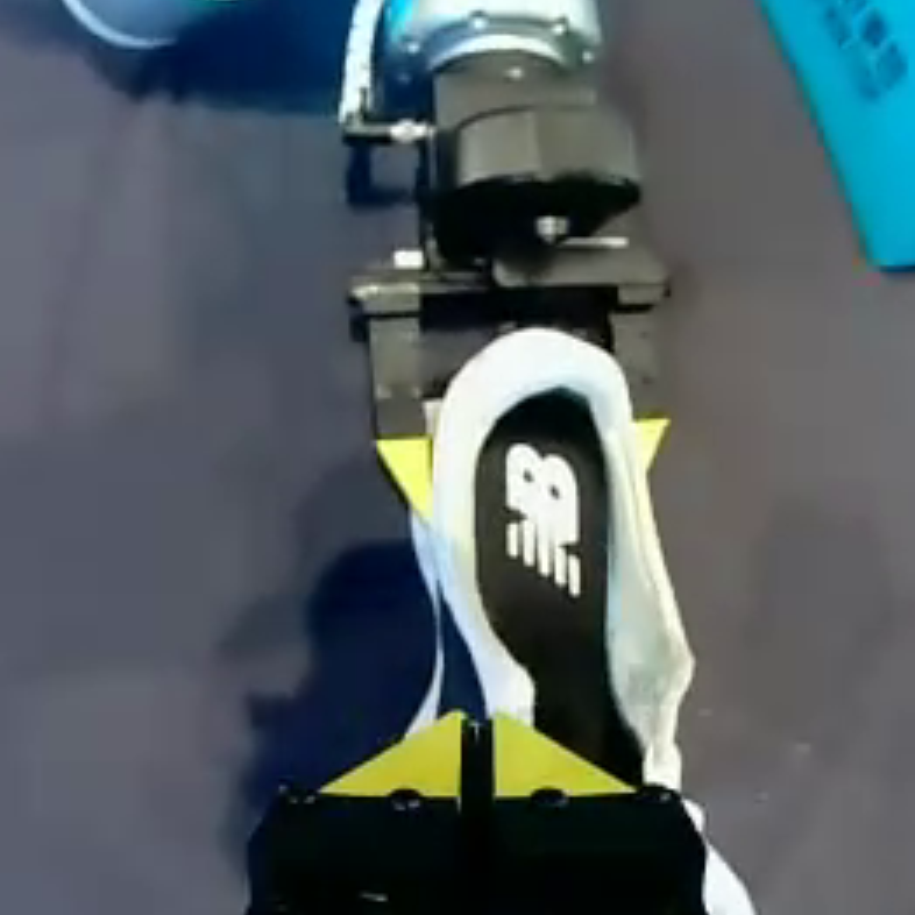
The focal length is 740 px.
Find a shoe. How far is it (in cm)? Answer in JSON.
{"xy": [546, 557], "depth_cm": 29.6}
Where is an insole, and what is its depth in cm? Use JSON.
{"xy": [539, 487], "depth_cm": 29.8}
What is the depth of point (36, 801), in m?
0.287
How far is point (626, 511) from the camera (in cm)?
26.6
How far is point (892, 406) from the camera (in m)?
0.368
